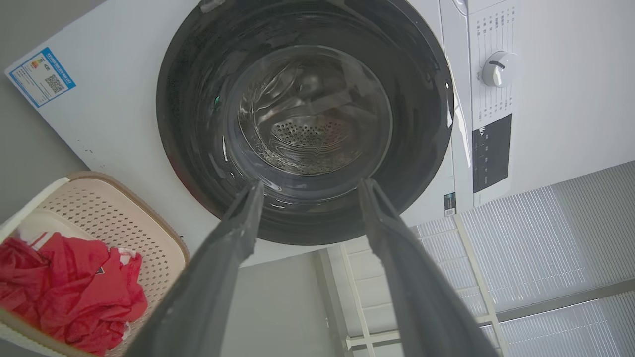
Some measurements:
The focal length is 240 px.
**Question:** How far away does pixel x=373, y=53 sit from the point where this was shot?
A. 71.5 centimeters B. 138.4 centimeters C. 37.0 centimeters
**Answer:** C.

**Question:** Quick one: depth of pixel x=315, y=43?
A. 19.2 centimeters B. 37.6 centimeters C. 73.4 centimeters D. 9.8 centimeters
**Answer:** B.

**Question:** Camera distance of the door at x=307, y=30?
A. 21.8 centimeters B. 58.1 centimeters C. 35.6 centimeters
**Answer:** C.

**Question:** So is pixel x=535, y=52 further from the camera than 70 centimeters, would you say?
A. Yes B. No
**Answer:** B.

